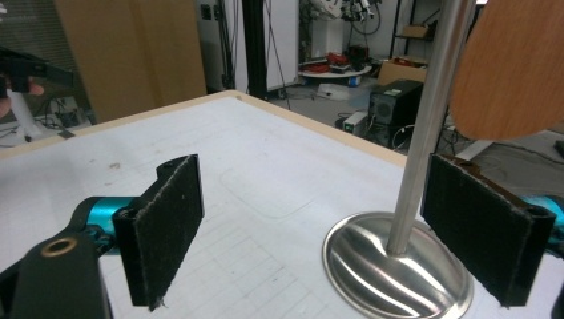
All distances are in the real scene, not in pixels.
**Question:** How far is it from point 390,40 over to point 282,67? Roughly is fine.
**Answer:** About 130 centimeters

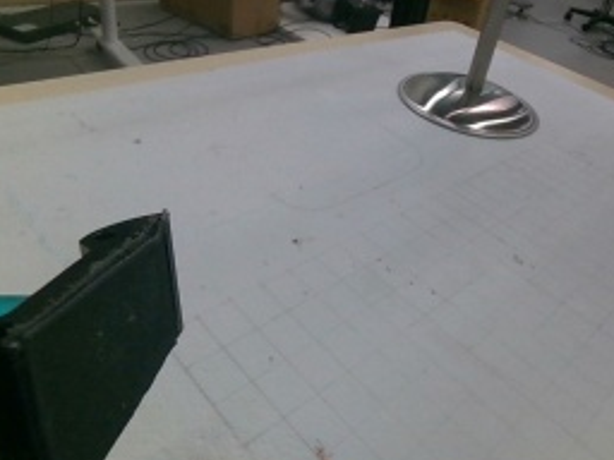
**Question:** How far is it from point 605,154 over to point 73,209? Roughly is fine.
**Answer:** About 46 centimeters

